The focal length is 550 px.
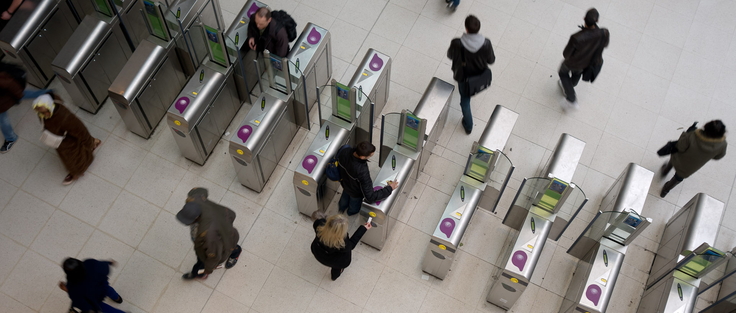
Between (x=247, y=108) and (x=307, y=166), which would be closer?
(x=307, y=166)

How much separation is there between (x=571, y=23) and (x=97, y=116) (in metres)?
6.23

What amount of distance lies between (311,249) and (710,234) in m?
4.00

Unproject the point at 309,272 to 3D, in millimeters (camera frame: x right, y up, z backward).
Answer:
(-609, -1221, -5797)

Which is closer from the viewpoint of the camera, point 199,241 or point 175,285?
point 199,241

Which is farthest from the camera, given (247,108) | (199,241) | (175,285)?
(247,108)

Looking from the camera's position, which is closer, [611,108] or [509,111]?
[509,111]

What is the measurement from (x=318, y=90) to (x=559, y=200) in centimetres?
263

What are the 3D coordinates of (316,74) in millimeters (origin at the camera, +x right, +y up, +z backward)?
(-606, 968, -6500)

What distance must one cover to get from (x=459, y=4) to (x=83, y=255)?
5572 mm

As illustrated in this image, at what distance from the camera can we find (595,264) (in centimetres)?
525

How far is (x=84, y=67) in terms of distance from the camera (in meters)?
6.14

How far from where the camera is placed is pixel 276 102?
581cm

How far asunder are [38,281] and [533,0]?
22.7 feet

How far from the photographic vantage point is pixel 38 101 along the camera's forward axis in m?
5.39

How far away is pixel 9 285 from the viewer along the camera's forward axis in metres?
5.60

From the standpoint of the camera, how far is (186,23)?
6402 millimetres

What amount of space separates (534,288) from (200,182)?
151 inches

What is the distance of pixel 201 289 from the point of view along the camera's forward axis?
5.66 m

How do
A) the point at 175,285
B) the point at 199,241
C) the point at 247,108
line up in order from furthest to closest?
the point at 247,108
the point at 175,285
the point at 199,241

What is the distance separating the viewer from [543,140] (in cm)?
666

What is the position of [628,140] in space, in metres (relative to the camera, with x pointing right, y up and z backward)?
(3.16, 0.20, -6.72)

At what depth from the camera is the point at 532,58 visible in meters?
7.24
